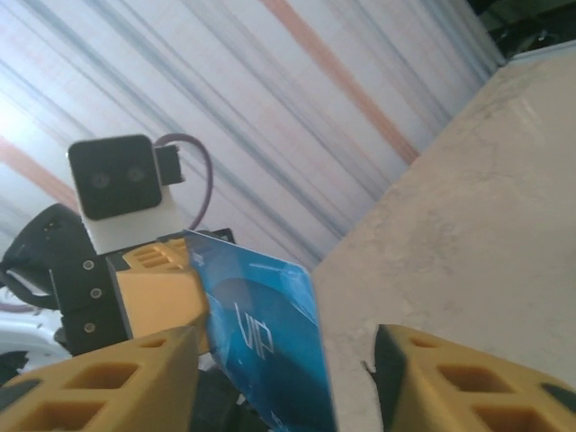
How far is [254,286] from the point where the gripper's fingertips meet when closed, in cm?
1.9

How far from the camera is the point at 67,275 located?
17.2cm

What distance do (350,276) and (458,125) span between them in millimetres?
357

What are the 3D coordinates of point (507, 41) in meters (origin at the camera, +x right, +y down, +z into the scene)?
(1.666, -1.295, 2.646)

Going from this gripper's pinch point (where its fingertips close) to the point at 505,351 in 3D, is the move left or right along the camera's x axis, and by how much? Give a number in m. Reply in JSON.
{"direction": "right", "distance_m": 0.204}

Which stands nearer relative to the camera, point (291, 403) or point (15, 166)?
point (291, 403)

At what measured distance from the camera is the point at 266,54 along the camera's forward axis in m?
0.66

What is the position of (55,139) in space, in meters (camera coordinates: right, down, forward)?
(-0.410, -0.131, 0.625)

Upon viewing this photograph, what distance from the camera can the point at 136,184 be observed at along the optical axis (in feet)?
0.63

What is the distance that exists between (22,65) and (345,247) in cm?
64.5

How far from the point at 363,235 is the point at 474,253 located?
0.25 m

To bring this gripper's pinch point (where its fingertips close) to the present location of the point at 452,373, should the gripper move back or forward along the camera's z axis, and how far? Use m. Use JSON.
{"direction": "back", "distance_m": 0.022}

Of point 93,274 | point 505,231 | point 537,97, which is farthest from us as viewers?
point 537,97

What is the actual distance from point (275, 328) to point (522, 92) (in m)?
0.68

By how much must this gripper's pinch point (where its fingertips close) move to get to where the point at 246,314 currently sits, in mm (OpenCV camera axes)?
(-12, -6, 3)

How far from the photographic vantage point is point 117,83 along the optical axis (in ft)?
2.04

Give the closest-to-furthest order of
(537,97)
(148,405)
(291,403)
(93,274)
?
1. (148,405)
2. (291,403)
3. (93,274)
4. (537,97)

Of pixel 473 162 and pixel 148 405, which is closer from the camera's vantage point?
pixel 148 405

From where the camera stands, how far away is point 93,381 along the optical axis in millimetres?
70

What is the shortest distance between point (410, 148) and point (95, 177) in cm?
69.5

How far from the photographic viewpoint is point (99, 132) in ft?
2.09

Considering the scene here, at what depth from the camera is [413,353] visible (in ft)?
0.24

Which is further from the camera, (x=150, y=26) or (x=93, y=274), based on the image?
(x=150, y=26)

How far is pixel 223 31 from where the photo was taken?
0.64m

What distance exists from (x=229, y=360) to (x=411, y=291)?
15.85 inches

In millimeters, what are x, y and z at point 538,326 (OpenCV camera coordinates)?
(231, 103, 321)

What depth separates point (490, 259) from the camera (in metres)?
0.41
